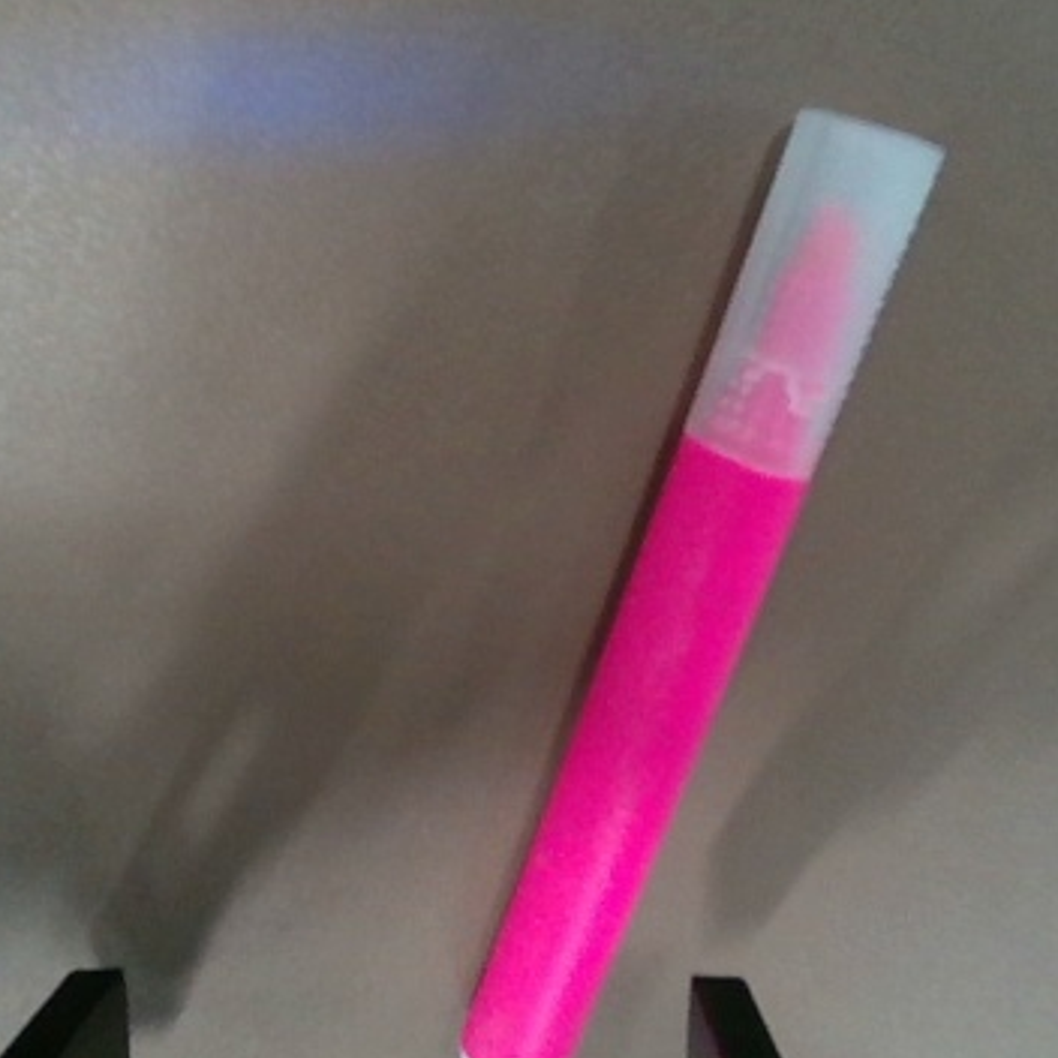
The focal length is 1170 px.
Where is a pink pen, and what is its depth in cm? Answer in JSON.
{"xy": [852, 184], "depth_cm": 11.7}
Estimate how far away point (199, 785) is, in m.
0.144
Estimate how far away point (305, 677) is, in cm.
14.0
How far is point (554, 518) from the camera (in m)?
0.136
